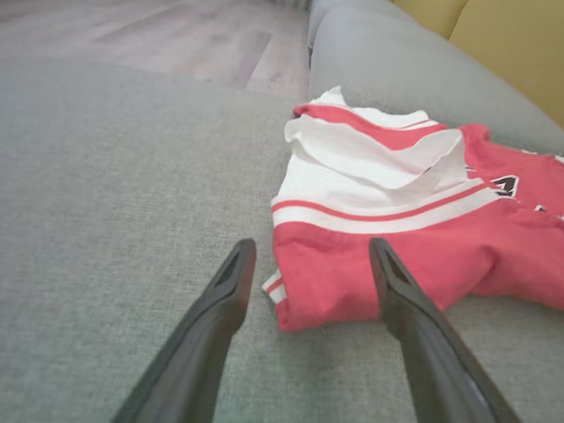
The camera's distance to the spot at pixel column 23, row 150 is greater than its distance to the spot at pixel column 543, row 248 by 1.0 inches.
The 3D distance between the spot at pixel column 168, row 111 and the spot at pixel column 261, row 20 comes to 96.0 inches.
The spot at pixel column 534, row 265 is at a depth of 4.9 inches.
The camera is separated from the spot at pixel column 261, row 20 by 88.7 inches.
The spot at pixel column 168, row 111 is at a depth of 9.6 inches.
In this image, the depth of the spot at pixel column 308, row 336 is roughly 4.7 inches.
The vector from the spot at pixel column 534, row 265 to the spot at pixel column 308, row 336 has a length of 4.6 inches.
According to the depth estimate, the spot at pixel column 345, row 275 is 4.8 inches from the camera.
